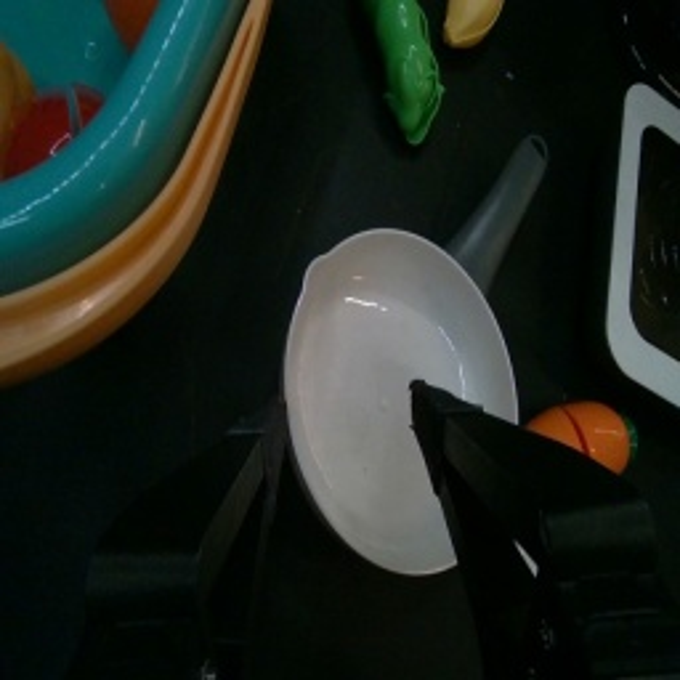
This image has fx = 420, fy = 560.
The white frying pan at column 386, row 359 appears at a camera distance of 0.23 meters.
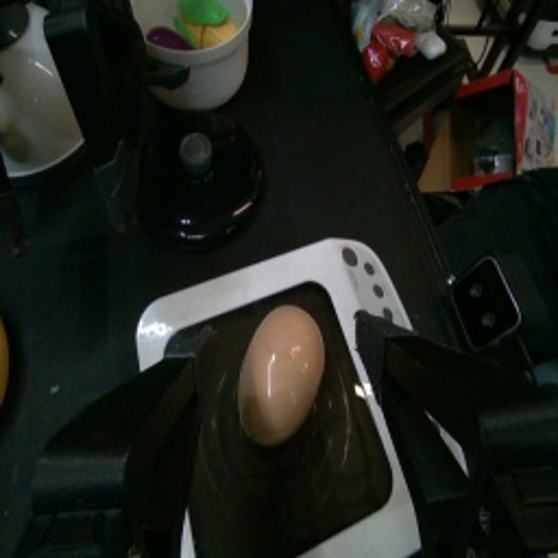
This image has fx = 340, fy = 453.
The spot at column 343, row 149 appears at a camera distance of 0.35 meters.
